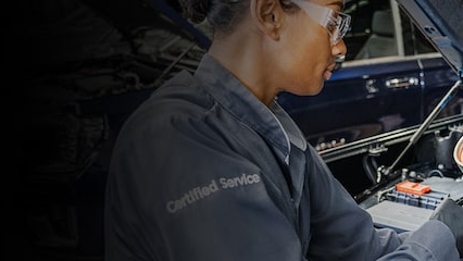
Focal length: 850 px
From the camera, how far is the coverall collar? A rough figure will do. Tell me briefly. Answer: 1.4 m.
